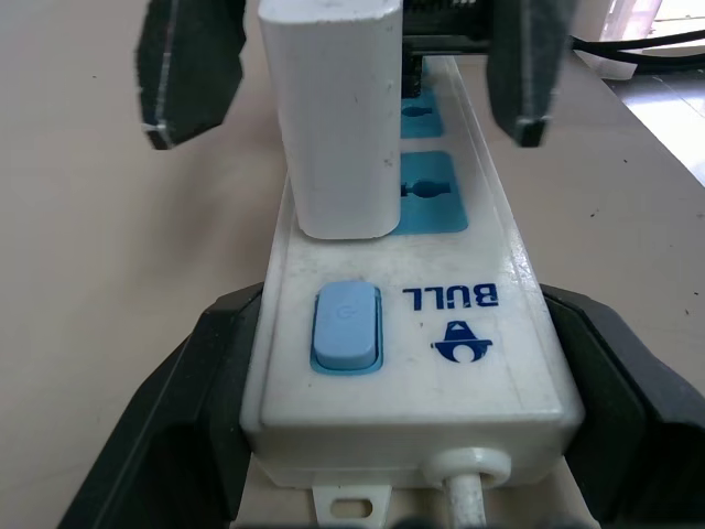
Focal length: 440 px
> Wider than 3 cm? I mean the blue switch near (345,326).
No
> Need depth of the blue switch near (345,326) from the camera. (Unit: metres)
0.080 m
